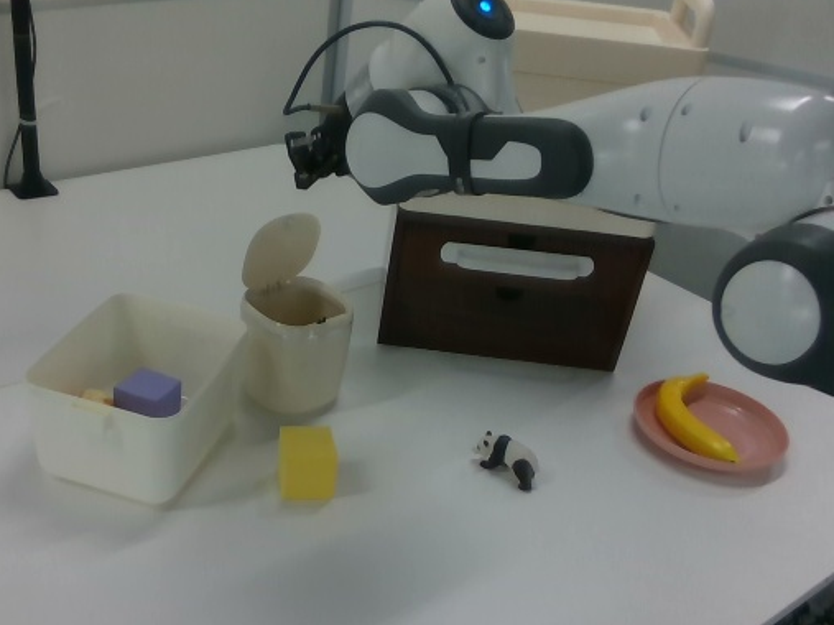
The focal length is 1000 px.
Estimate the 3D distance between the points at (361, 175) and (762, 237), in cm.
37.1
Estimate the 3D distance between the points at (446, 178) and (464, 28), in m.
0.152
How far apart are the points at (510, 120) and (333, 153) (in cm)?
34.8
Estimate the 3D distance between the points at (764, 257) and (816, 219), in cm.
5.7
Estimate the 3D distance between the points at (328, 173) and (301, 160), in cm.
5.6
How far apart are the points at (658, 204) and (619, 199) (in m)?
0.031
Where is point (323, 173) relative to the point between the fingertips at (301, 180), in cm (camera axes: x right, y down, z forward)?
2.5, 0.0, -3.9
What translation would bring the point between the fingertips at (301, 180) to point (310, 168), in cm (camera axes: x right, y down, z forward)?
1.0, -0.4, -4.7
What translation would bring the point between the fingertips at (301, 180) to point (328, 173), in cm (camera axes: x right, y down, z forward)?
3.1, 0.0, -3.8
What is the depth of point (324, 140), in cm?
109.6
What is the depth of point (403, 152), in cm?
86.8
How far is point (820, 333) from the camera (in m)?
0.613
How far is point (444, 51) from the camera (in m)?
0.915
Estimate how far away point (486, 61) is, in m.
0.907
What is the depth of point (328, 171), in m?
1.172
